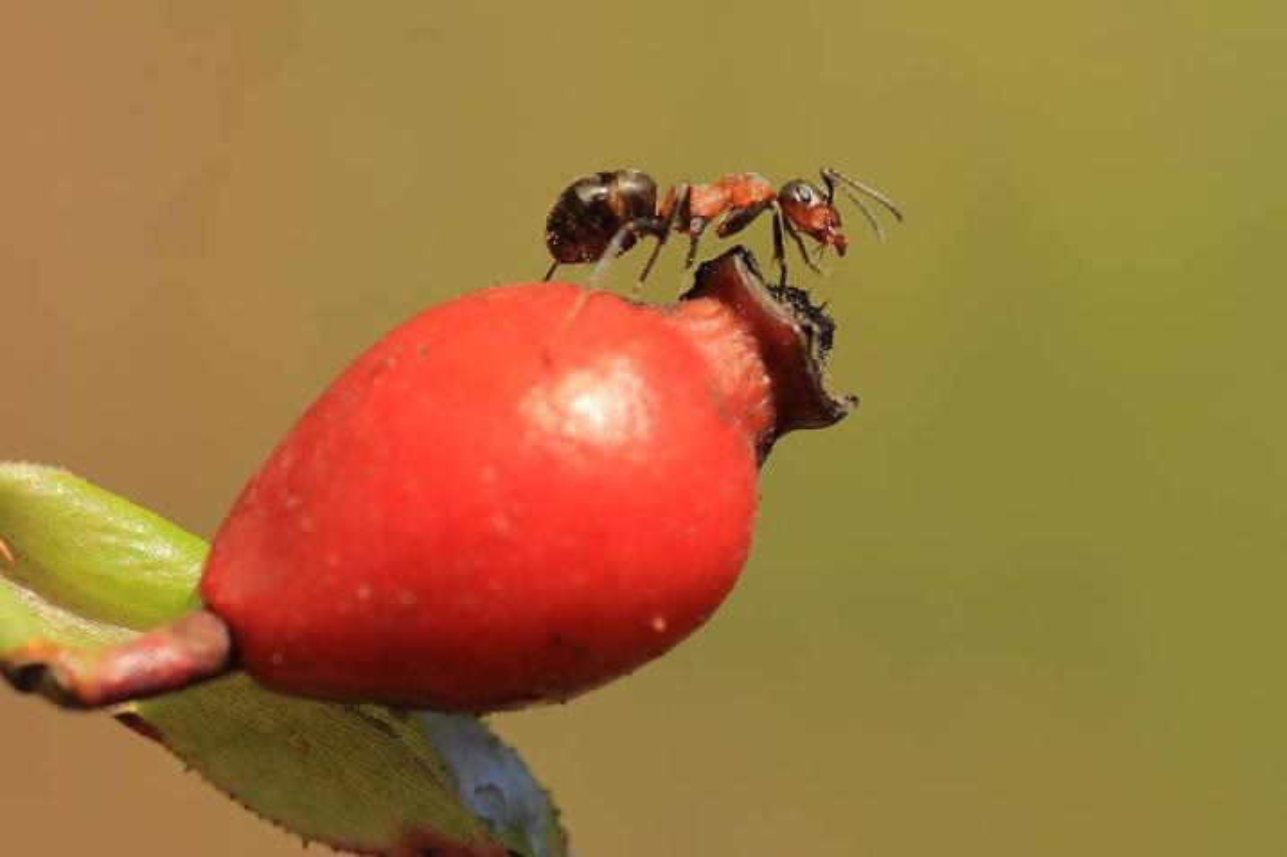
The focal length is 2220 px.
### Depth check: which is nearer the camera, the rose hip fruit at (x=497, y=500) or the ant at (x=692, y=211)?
The rose hip fruit

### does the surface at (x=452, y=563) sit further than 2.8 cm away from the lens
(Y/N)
Y

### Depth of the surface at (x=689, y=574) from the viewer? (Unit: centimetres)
4.5 cm

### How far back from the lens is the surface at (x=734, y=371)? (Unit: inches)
1.9 in

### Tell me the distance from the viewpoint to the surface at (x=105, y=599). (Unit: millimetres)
50 mm

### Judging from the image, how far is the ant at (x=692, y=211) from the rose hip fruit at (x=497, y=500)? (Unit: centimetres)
2.2 cm

